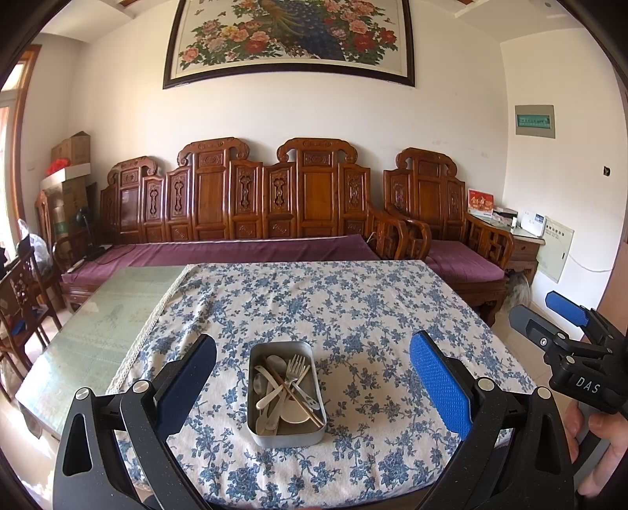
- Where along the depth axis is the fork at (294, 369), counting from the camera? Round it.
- about 45 centimetres
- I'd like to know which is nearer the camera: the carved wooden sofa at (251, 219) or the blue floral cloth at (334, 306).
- the blue floral cloth
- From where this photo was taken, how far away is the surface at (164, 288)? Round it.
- about 73 centimetres
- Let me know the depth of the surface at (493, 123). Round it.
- about 137 centimetres
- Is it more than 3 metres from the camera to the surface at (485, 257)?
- no
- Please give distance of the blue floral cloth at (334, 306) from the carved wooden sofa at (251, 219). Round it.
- about 103 centimetres
